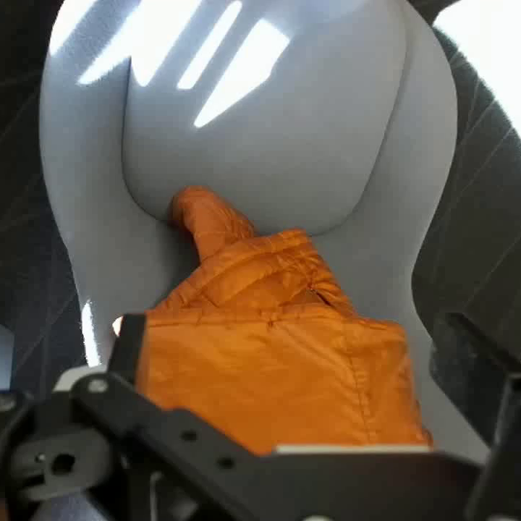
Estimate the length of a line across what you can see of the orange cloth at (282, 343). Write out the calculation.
Physical size ≈ 29.5 cm
Edges: (170, 294), (415, 401)
Size in pixels = √((415 - 170)² + (401 - 294)²) = 267 px
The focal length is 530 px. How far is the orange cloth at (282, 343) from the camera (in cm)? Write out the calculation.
Distance from the camera = focal length · physical size / size in pixels = 530 · 29.5 / 267 = 58.6 cm
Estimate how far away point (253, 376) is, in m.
0.55
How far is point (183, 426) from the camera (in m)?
0.09
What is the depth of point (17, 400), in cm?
10.9
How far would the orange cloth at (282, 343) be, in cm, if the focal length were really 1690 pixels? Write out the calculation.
Distance from the camera = focal length · physical size / size in pixels = 1690 · 29.5 / 267 = 186.7 cm
